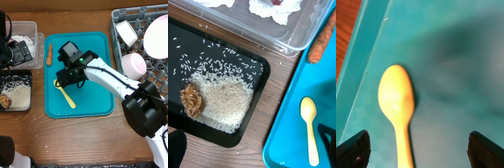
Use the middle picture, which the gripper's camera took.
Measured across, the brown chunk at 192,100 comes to 38 mm.
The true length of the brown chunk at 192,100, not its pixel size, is 66 mm.
